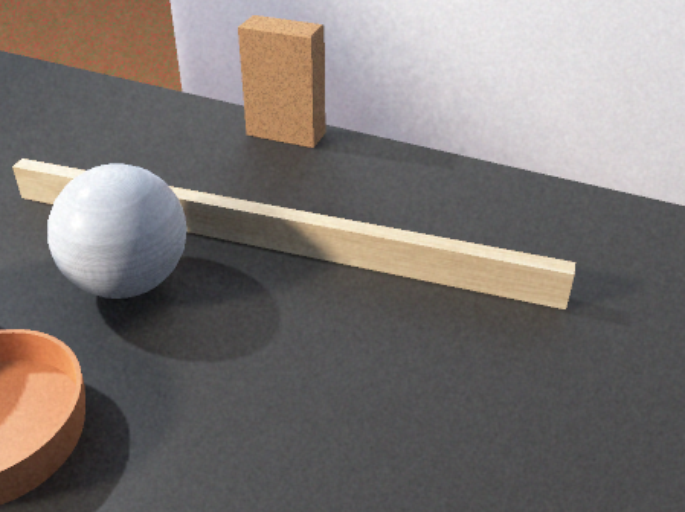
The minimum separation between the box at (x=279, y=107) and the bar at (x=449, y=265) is 3 inches.
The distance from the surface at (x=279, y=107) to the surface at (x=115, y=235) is 6 inches.
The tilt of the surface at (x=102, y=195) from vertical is 67 deg.
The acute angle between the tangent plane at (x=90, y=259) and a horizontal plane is 77 deg.
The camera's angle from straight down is 51 deg.
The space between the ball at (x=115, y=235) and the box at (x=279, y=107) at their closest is 4 inches.
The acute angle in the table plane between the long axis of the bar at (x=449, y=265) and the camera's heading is 73 deg.
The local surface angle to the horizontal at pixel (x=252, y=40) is 90 deg.
